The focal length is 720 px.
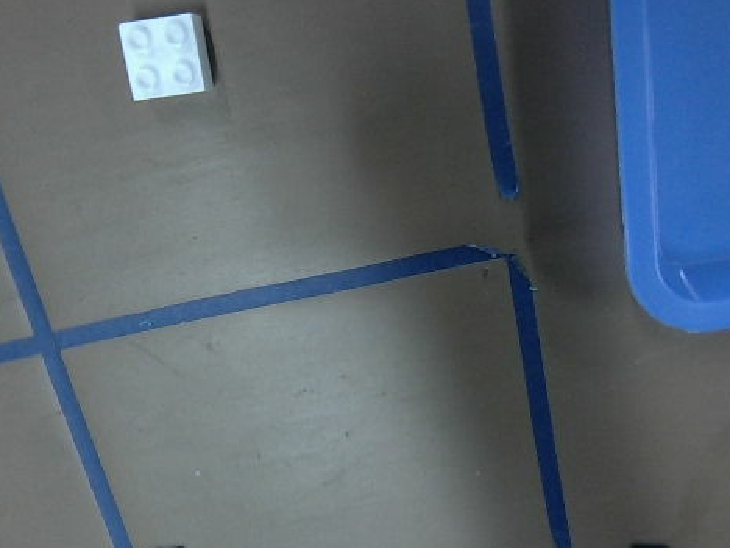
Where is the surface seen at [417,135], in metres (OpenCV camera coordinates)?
(0.024, -0.065, 0.338)

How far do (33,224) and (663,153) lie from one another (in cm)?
30.3

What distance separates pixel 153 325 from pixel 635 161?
0.793ft

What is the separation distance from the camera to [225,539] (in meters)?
0.405

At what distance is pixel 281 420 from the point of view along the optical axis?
38.2 centimetres

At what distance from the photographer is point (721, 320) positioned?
0.326m

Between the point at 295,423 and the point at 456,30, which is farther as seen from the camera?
the point at 295,423

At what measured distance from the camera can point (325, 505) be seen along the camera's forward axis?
1.303 feet

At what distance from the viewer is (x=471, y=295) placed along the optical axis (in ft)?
1.182

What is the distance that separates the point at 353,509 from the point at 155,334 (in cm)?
14.5

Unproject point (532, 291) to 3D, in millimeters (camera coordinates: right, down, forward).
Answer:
(83, 9, 359)

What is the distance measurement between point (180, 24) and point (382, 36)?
0.293ft

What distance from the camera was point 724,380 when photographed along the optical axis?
372 millimetres

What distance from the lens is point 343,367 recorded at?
0.373 m

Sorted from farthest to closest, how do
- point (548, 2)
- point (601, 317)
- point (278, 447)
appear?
point (278, 447) → point (601, 317) → point (548, 2)

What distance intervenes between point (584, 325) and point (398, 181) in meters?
0.119

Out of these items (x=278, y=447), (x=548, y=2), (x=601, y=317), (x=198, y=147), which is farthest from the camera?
(x=278, y=447)

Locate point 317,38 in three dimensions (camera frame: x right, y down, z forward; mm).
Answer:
(-21, -106, 326)

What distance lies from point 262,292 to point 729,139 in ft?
0.759

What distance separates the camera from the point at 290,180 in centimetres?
34.5

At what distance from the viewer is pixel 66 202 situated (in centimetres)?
34.9

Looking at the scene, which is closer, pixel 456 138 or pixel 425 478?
pixel 456 138

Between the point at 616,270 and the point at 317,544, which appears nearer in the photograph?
the point at 616,270
